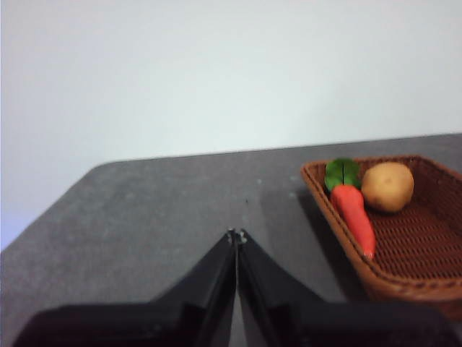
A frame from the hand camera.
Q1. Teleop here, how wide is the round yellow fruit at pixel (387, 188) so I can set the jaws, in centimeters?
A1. 6.4 centimeters

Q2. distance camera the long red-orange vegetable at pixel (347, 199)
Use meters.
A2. 0.421 meters

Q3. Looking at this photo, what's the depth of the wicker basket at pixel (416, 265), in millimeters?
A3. 344 millimeters

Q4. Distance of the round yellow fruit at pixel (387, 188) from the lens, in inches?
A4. 16.5 inches

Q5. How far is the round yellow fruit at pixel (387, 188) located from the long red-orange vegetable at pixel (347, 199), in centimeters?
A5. 5.1 centimeters

